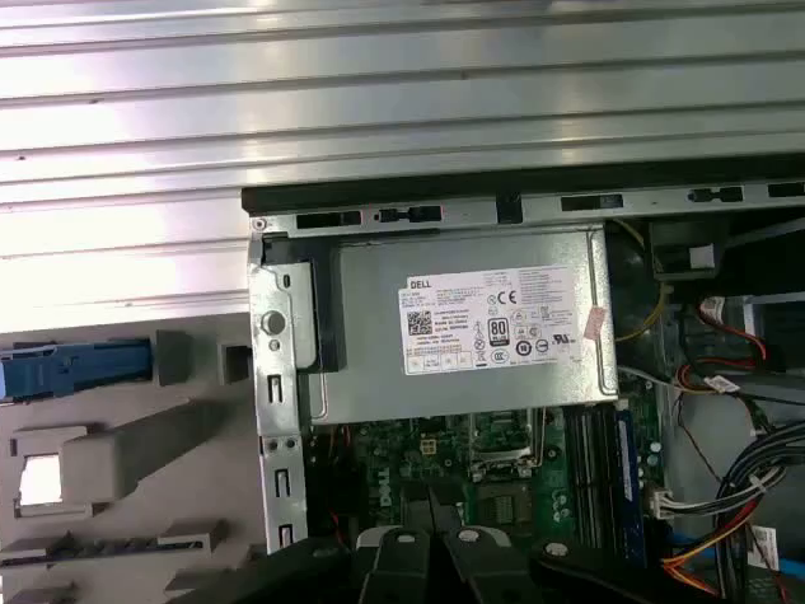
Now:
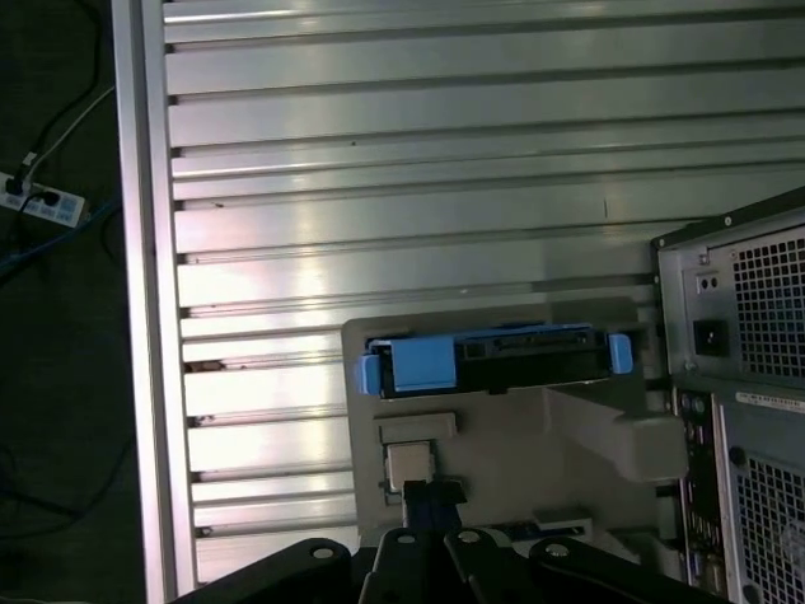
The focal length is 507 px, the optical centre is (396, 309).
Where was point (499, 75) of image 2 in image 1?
[162, 89]
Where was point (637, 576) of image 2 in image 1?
on the gripper
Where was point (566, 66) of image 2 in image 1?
[229, 79]
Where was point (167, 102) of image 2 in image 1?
out of view
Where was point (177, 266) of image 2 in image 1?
out of view
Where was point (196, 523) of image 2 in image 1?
out of view
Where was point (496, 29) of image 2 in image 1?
[161, 43]
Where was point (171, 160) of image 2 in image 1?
out of view
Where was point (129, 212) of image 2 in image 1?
out of view
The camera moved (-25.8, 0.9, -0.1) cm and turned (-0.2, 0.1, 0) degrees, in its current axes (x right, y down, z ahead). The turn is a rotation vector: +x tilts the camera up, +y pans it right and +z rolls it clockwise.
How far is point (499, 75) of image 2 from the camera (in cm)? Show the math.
Same point in image 1: (162, 89)
Lens distortion: small
With the camera's turn undone = (162, 89) rotated by (0.2, -0.1, 0) degrees = (161, 87)
Disparity in x = 161 - 499 = -338 px
Pixels from centre = 161 - 396 = -235 px
Depth = (focal length × move right - pixels from centre × move ahead) / disparity = (507 × (-25.8) - (-235) × (-0.1)) / (-338) = (-13080.6 - 23.5) / (-338) = -13104.1 / (-338) = 38.8 cm
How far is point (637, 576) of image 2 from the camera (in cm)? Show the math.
Same point in image 1: it moves with the camera, so can't triangulate
Depth by eye ≈ 9.8 cm
